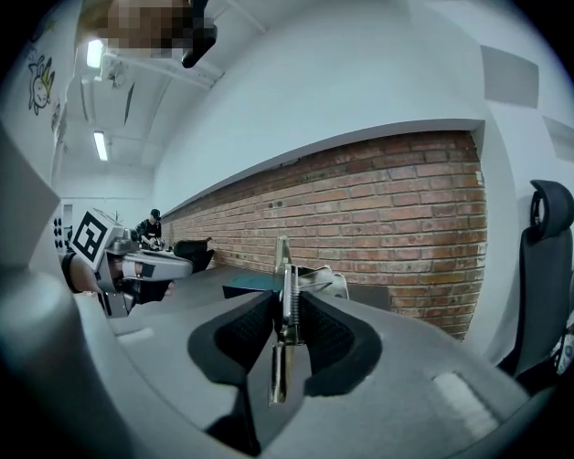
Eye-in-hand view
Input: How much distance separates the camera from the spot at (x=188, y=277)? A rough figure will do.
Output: 0.82 m
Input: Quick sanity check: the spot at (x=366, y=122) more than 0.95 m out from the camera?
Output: no
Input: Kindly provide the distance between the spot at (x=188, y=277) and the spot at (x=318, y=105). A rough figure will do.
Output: 1.28 m
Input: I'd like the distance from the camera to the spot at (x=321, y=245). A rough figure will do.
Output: 0.69 m
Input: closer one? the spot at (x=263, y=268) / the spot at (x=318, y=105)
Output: the spot at (x=318, y=105)
